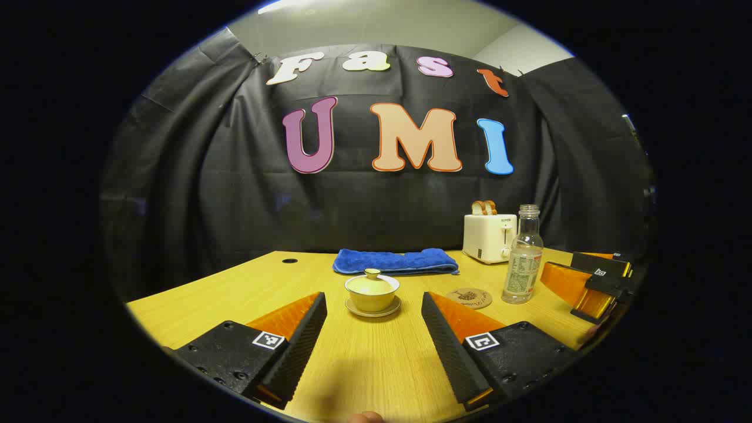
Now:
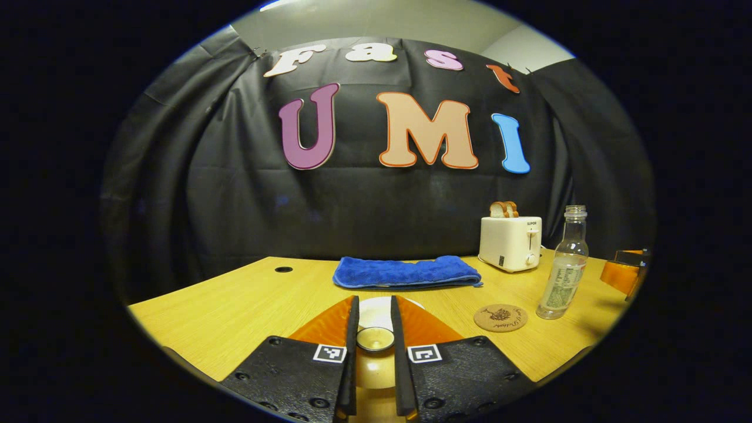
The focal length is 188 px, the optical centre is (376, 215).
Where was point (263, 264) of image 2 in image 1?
[270, 257]
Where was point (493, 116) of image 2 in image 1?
[479, 121]
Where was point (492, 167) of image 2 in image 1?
[476, 169]
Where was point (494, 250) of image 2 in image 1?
[474, 244]
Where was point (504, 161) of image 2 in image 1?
[487, 163]
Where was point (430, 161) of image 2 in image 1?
[417, 165]
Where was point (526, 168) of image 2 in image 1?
[509, 169]
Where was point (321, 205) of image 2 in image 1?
[322, 204]
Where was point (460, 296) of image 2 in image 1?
[437, 281]
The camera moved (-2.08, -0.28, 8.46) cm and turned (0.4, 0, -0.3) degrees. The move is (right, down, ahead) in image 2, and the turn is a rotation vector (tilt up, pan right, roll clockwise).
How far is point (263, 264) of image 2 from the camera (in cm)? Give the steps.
Match in image 1: (270, 257)
Lens distortion: too large to triangulate
Estimated depth ≈ 51.7 cm
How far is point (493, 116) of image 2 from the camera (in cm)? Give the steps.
Match in image 1: (479, 121)
Lens distortion: too large to triangulate
Estimated depth ≈ 55.0 cm
